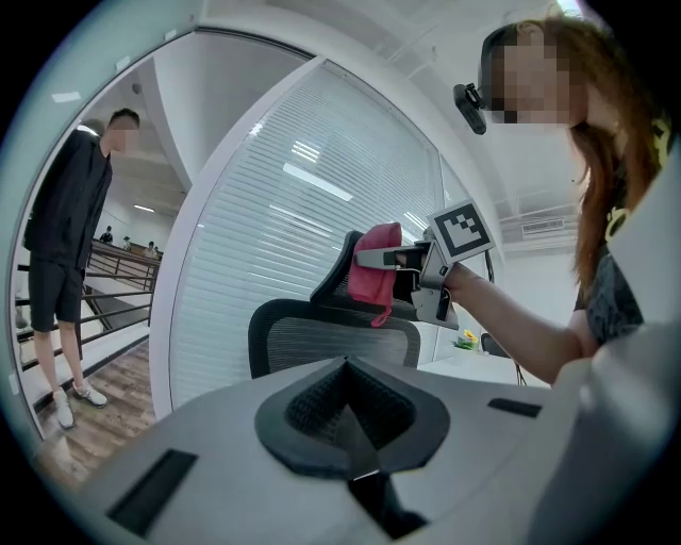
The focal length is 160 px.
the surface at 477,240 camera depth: 0.156 m
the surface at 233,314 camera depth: 0.329 m
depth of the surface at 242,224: 0.354 m
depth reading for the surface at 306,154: 0.468 m
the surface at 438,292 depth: 0.193 m
